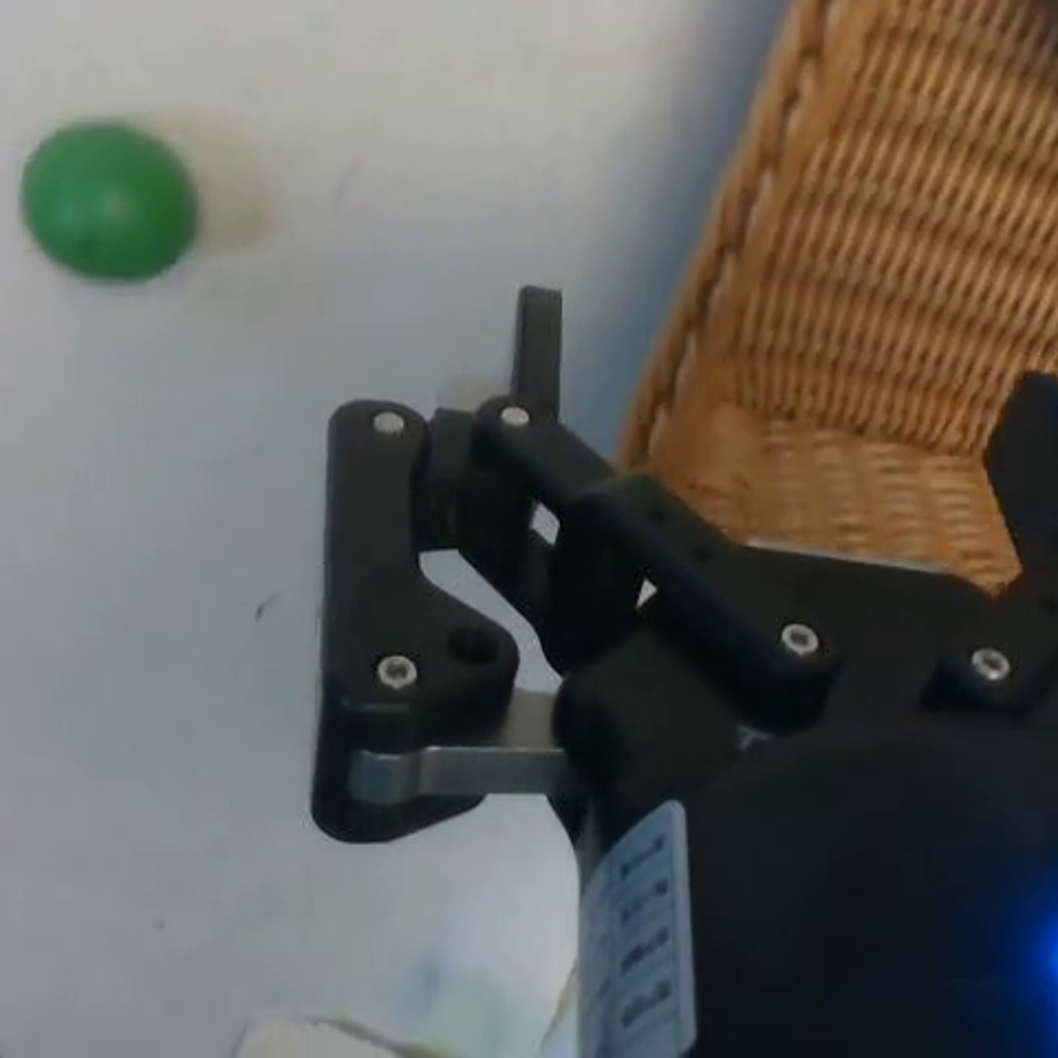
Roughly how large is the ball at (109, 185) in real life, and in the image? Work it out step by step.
Real span ~ 4.1 cm
Edge pixels: (109, 122), (109, 281)
Apparent span = 281 - 122 = 159 px
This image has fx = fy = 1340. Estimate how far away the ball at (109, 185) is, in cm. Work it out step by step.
Distance = focal length * real span / apparent span = 1340 * 4.1 / 159 = 34.6 cm
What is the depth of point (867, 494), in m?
0.429
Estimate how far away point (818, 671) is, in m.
0.134
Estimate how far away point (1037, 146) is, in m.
0.375
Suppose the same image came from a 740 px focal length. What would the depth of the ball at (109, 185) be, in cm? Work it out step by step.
Distance = focal length * real span / apparent span = 740 * 4.1 / 159 = 19.1 cm
